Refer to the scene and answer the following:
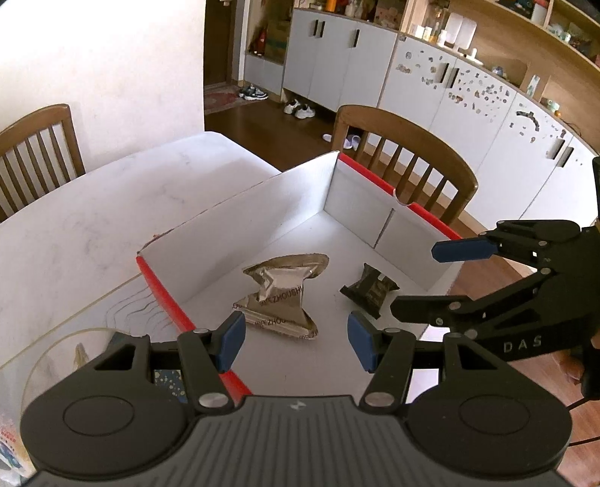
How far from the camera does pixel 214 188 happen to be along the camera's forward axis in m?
0.44

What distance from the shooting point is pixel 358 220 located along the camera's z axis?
39.8cm

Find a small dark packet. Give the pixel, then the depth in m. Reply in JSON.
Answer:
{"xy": [369, 290], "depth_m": 0.320}

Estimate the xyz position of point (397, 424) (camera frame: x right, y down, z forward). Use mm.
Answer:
(21, 38, 49)

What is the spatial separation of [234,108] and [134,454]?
2.66 metres

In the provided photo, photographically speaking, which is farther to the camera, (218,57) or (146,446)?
(218,57)

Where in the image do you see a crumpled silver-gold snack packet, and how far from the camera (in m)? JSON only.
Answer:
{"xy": [281, 295], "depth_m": 0.282}

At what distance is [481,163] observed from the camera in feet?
4.70

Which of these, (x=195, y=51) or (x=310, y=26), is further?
(x=310, y=26)

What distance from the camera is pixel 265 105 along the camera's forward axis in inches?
95.43

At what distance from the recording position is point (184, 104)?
1.09 metres

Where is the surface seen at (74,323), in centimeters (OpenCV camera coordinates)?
(-27.6, 9.7, 25.5)

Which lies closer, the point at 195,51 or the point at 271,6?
the point at 195,51

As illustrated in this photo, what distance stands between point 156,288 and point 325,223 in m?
0.28

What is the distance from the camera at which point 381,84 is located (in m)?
1.67

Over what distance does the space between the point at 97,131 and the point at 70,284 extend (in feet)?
3.00

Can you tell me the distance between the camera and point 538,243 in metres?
0.15

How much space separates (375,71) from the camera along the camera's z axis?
5.400 ft

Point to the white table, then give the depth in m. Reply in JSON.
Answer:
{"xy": [92, 209], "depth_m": 0.372}

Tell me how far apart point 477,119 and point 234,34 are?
241.6 centimetres
